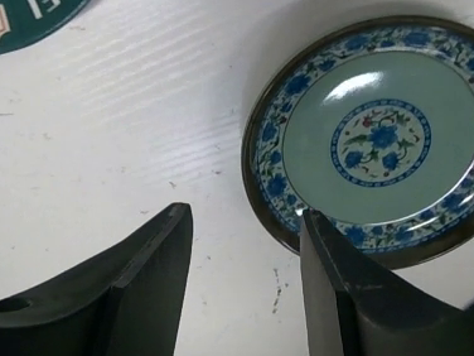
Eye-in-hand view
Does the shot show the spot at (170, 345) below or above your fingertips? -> below
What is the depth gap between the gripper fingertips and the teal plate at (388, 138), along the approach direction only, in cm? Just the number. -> 9.5
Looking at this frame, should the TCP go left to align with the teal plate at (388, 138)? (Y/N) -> N
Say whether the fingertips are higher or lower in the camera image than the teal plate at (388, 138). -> lower
